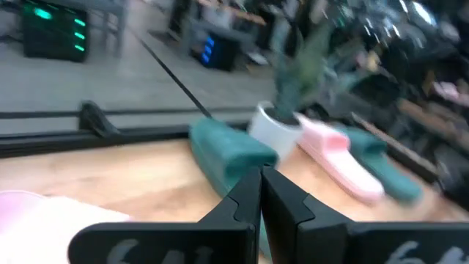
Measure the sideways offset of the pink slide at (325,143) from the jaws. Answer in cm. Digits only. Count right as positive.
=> 17.0
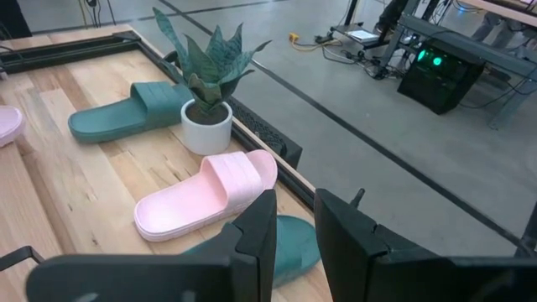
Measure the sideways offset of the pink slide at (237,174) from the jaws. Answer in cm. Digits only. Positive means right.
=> -6.2
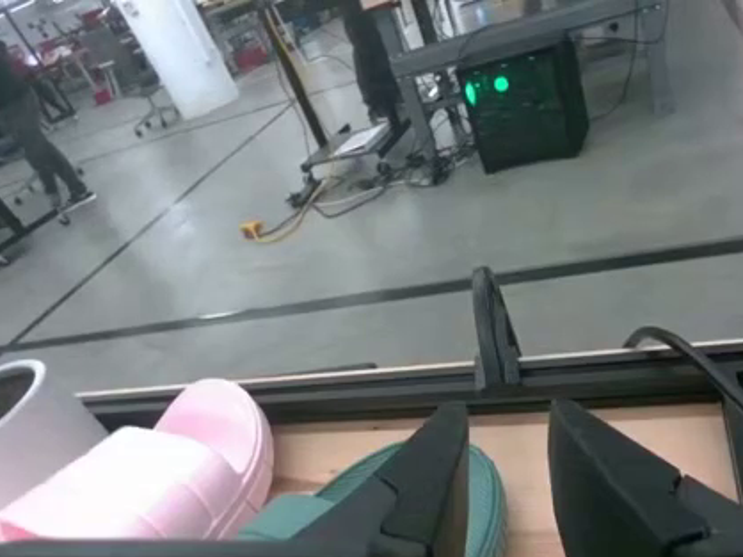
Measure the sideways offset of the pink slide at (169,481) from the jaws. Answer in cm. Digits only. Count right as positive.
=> -14.3
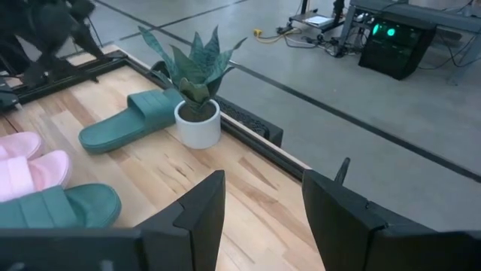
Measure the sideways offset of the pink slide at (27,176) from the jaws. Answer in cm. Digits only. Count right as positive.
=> -33.9
